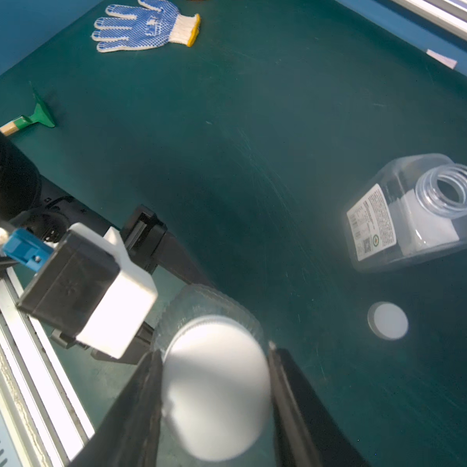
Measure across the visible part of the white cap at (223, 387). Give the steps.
True size ≈ 3.5 cm
Edges: (162, 389), (270, 387)
Apparent size = √((270 − 162)² + (389 − 387)²) = 108 px
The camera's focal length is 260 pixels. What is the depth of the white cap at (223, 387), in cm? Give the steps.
Depth = focal length × true size ÷ apparent size = 260 × 3.5 ÷ 108 = 8.4 cm
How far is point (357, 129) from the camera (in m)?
0.408
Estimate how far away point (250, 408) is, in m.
0.084
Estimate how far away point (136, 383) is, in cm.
7.4
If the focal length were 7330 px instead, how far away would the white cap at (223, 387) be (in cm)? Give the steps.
Depth = focal length × true size ÷ apparent size = 7330 × 3.5 ÷ 108 = 237.5 cm
